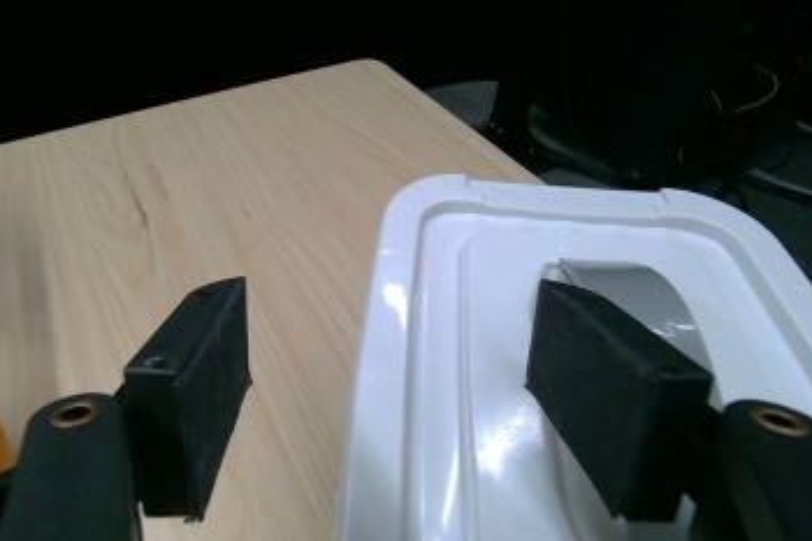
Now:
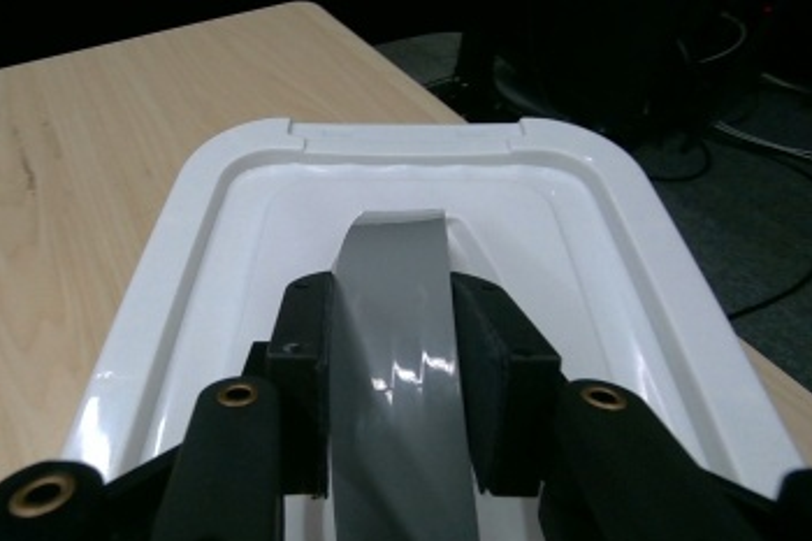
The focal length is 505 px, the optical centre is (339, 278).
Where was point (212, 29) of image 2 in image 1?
[290, 84]
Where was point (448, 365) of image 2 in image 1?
hidden
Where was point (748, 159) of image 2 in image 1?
[785, 205]
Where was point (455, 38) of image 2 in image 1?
[490, 86]
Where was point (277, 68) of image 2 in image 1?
[352, 121]
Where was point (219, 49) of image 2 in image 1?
[298, 103]
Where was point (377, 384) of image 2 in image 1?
hidden
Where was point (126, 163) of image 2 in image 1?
[226, 205]
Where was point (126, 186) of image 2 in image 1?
[229, 226]
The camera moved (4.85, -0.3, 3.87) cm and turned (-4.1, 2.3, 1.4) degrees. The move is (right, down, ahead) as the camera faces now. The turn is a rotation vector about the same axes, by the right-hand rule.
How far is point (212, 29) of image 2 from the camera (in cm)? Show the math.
Match in image 1: (290, 84)
Lens distortion: small
Without the rotation = (290, 84) rotated by (4.1, -2.3, -1.4) degrees = (262, 42)
Shift in x = 262 − 212 = 50 px
Pixels from centre = 262 − 339 = -77 px
Depth = (focal length × move right − pixels from centre × move ahead) / shift = (505 × 4.85 − (-77) × 3.87) / 50 = (2449.25 − (-297.99)) / 50 = 2747.24 / 50 = 54.9 cm
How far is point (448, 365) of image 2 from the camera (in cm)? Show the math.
Match in image 1: hidden, so can't triangulate
Depth ≈ 8.4 cm
